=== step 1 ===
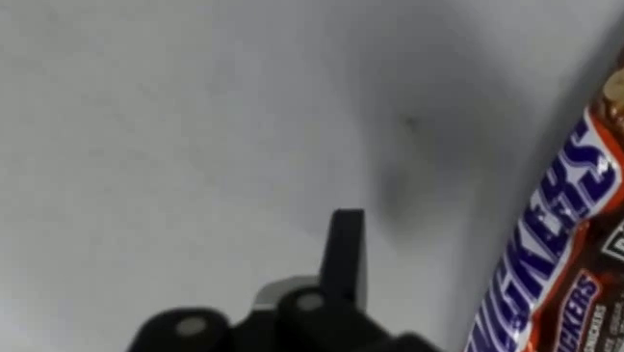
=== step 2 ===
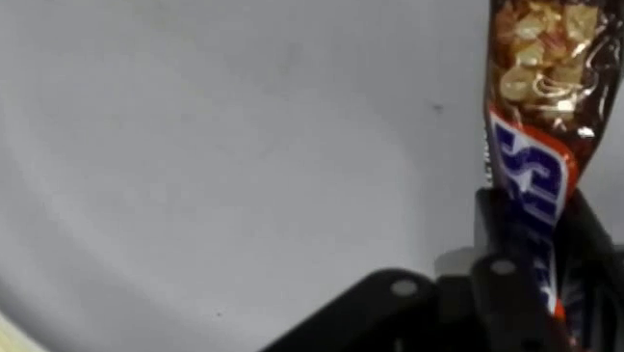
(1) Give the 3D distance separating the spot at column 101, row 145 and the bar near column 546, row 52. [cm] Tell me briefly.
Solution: Close to 15.1 cm.
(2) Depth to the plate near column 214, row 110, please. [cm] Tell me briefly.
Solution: About 22.4 cm.
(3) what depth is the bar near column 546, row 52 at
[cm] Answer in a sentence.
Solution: It's about 13.6 cm away.
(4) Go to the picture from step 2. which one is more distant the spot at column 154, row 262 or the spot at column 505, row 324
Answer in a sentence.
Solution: The spot at column 154, row 262, it's more distant.
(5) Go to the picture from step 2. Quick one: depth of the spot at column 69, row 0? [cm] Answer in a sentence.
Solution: It's about 22.1 cm away.
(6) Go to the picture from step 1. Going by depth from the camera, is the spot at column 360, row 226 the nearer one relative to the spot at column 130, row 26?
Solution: Yes
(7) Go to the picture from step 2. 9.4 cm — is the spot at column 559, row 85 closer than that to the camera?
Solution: No
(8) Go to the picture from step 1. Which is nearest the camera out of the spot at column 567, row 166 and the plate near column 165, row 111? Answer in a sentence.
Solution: The spot at column 567, row 166 sits closer.
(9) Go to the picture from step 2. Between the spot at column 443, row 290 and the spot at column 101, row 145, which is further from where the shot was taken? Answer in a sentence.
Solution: The spot at column 101, row 145 is more distant.
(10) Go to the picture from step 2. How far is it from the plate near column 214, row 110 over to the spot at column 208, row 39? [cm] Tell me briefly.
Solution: Roughly 2.2 cm.
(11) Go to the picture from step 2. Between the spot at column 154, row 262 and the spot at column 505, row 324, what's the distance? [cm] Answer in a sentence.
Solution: They're about 16.7 cm apart.
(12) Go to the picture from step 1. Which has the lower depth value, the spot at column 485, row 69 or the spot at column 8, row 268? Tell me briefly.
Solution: The spot at column 485, row 69, I think.
